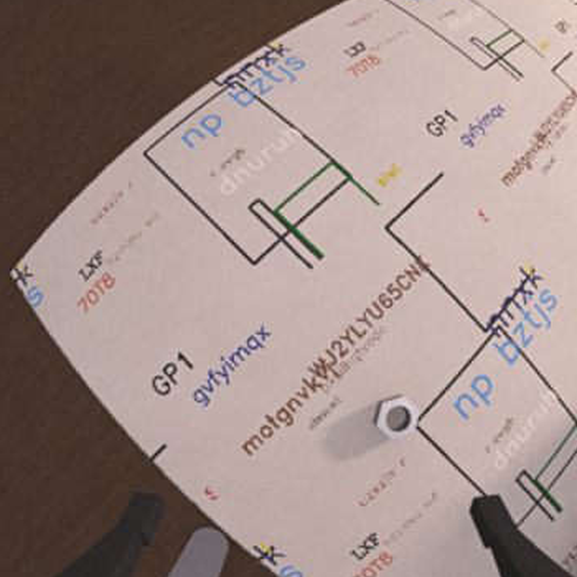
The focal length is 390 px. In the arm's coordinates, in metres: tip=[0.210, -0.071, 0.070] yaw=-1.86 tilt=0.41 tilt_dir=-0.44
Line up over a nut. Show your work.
Nut: pixel (406, 422)
Where the gripper would land: (307, 451)
Gap right in the image ≈ 0.049 m
Gap up in the image ≈ 0.015 m
Image right, in the arm's axes = (cos(yaw), sin(yaw)) = (cos(-1.86), sin(-1.86)) = (-0.285, -0.958)
Image up, in the arm's axes = (-sin(yaw), cos(yaw)) = (0.958, -0.285)
Move = gap right × image right + gap up × image up = 0.049 × (-0.285, -0.958) + 0.015 × (0.958, -0.285) = (0.000, -0.051) m
Target = tip + move = (0.210, -0.071) + (0.000, -0.051) = (0.210, -0.122) m
Length of the move = √(0.000² + (-0.051)²) = 0.051 m
Lined up before moving (within 0.02 m)? 0.051 ≥ 0.02, so no
